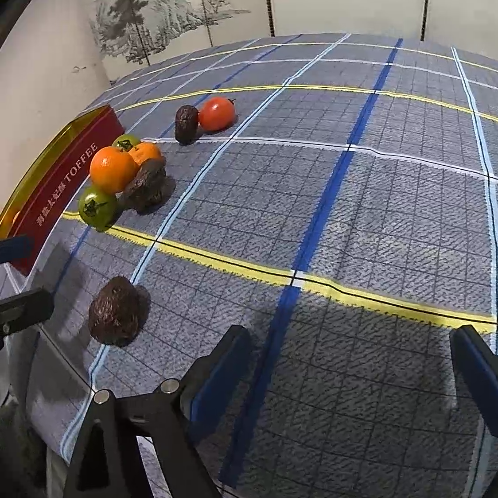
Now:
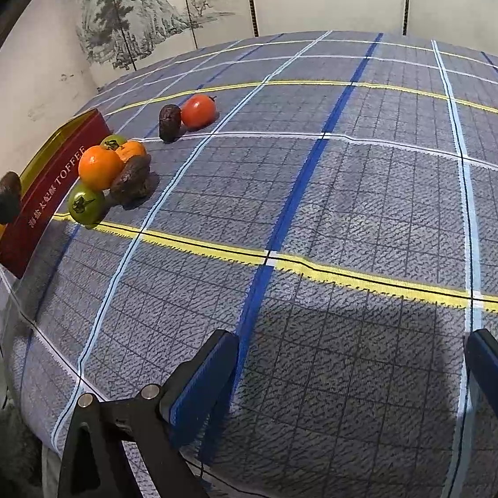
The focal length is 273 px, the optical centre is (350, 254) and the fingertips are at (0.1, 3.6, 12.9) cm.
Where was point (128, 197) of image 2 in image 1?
[143, 203]
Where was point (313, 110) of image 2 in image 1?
[337, 118]
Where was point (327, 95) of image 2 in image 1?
[350, 103]
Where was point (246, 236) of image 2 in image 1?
[270, 254]
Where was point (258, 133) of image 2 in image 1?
[279, 140]
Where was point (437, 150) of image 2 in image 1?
[464, 168]
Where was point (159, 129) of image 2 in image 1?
[175, 130]
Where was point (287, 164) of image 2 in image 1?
[312, 177]
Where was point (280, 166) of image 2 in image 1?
[305, 179]
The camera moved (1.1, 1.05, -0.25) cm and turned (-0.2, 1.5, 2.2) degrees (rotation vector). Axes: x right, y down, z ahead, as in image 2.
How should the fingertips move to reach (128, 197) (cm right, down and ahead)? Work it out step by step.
Match in image 1: (143, 203)
Lens distortion: too large to triangulate
Estimated depth ≈ 14.5 cm
Right of the camera ≈ -16.0 cm
Down from the camera ≈ -4.1 cm
From the fingertips = (right, down, depth) - fingertips = (-16.0, -4.1, 14.5) - (0.1, 3.6, 12.9) = (-16.1, -7.7, 1.6) cm
If I closed now, would that point be between the fingertips? no
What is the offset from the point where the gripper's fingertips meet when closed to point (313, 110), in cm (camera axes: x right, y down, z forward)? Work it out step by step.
Match in image 1: (337, 118)
Lens distortion: too large to triangulate
Estimated depth ≈ 21.4 cm
Right of the camera ≈ -3.2 cm
Down from the camera ≈ -12.7 cm
From the fingertips = (right, down, depth) - fingertips = (-3.2, -12.7, 21.4) - (0.1, 3.6, 12.9) = (-3.3, -16.3, 8.5) cm
If I closed now, would that point be between the fingertips? no
